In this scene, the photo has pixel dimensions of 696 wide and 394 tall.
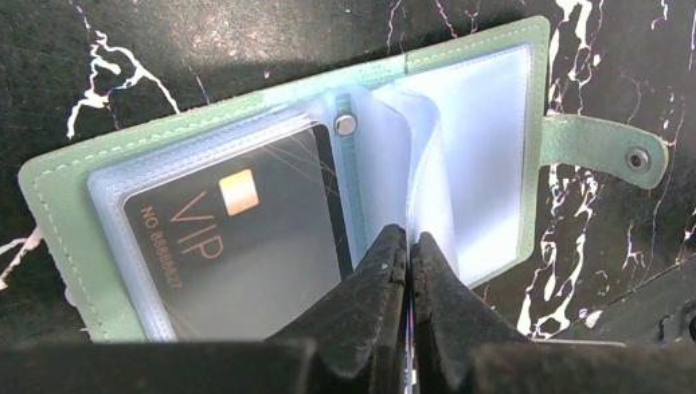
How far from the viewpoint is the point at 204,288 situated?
0.570ft

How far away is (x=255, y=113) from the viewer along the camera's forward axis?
0.518 ft

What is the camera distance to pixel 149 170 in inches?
5.94

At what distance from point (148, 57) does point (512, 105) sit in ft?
0.396

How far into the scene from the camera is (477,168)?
0.666 feet

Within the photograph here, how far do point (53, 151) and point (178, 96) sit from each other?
1.18 inches

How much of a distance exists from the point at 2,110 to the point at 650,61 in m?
0.233

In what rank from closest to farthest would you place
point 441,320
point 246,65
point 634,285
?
point 441,320 < point 246,65 < point 634,285

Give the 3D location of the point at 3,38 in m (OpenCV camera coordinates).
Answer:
(-0.070, -0.033, 0.125)

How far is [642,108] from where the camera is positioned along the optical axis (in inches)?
9.73

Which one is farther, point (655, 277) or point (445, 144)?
point (655, 277)

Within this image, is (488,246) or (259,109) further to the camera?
(488,246)

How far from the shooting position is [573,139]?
215 mm

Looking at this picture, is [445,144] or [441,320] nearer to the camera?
[441,320]

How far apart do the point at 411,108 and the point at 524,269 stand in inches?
4.76

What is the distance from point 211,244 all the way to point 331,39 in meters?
0.066

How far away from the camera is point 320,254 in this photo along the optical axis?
7.47 inches

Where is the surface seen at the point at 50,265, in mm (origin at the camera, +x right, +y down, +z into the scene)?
(-72, 16, 151)

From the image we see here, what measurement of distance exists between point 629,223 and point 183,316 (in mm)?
220

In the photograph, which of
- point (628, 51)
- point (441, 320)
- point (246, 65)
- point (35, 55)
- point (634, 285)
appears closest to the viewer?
point (441, 320)

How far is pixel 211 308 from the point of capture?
17.8 cm

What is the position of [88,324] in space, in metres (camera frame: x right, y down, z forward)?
(-0.067, 0.033, 0.162)

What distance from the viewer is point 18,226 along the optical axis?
144 millimetres
